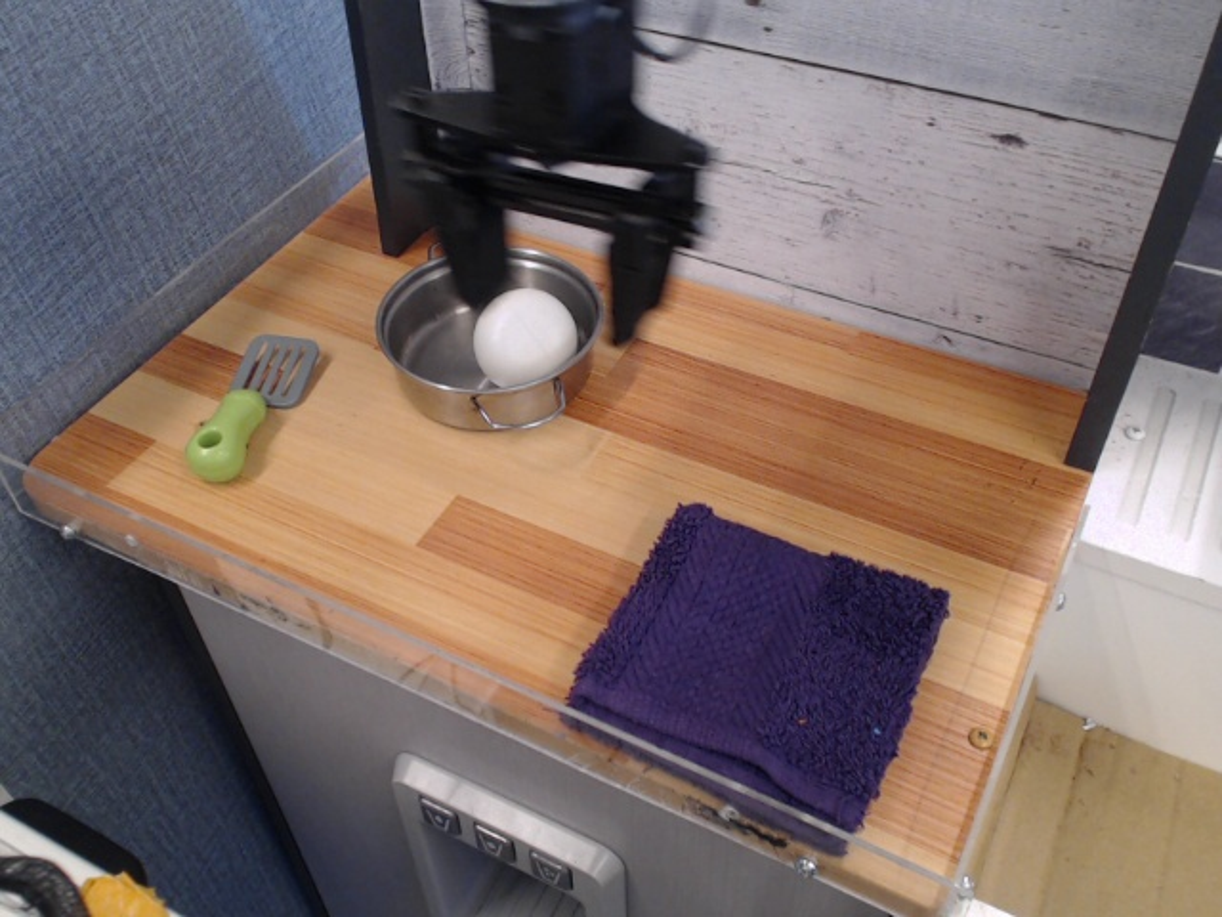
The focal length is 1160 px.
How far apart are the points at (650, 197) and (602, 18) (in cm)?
5.2
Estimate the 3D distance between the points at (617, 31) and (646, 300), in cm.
7.9
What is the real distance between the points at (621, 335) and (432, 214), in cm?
7.2
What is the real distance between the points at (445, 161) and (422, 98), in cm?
2.1
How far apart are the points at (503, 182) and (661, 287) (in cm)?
6.2
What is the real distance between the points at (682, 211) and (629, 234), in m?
0.017
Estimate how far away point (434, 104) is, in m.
0.361
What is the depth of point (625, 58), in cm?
35.2
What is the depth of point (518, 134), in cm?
34.2
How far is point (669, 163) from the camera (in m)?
0.332
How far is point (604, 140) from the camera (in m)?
0.342
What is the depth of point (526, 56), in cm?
32.4
